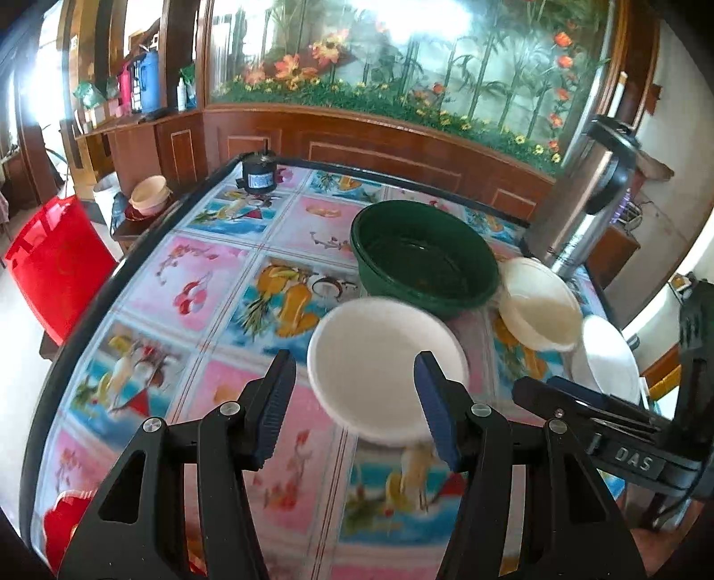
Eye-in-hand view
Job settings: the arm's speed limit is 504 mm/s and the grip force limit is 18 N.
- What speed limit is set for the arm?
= 504 mm/s
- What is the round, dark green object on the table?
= A basin
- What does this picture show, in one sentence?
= It shows a two-fingered black gripper above a brightly patterned table holding bowls and other containers.
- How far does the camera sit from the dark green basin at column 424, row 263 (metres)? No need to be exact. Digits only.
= 0.35
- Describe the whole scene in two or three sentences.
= A gripper with two black fingers reaches over a table covered with a colourful fruit and beach patterned cloth. Several pale bowls, a green basin, a small dark jar and a tall metallic container sit on the table. Behind it are a wood-framed glass panel decorated with flowers and plants, and a red bag to the left.
